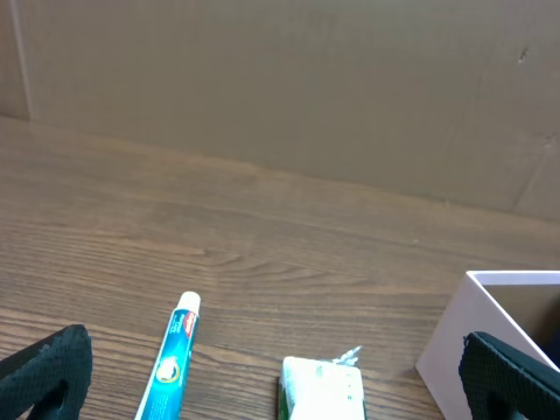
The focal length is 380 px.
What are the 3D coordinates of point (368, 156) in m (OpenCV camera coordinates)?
(0.140, -0.084, 0.602)

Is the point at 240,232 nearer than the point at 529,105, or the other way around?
the point at 240,232

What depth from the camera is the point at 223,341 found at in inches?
11.95

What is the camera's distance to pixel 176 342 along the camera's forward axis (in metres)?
0.27

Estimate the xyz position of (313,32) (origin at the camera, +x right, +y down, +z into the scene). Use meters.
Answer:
(0.045, -0.243, 0.517)

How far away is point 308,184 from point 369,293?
241 millimetres

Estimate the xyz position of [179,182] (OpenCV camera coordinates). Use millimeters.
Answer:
(-139, -38, 523)

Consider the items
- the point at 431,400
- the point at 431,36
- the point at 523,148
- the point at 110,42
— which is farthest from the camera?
the point at 523,148

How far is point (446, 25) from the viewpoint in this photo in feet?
1.65

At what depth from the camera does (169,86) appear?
56.8 centimetres

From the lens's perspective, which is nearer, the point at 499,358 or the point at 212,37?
the point at 499,358

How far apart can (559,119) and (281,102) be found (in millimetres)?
410

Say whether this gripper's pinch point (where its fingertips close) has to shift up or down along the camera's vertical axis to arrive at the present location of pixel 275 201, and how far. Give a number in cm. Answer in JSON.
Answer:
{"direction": "up", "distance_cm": 4.6}

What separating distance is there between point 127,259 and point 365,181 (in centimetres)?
39.8

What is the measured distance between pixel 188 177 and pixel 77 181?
5.54 inches

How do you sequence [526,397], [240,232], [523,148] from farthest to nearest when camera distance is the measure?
[523,148] > [240,232] > [526,397]

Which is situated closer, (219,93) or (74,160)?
(74,160)

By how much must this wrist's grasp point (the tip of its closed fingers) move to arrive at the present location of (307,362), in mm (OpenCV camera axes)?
(21, 74, 173)

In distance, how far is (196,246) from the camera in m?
0.40

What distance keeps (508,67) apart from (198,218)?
0.47m

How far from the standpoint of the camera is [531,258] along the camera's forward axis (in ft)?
1.69

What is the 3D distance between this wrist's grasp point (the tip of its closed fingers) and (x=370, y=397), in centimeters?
22.8

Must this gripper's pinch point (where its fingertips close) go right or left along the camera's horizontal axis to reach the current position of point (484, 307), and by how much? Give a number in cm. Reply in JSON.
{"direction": "right", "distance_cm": 13.3}

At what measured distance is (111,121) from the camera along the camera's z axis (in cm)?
60.3

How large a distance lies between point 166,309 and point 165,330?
2.3 centimetres

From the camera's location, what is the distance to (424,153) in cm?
59.3

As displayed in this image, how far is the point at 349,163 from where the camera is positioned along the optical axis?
610 millimetres
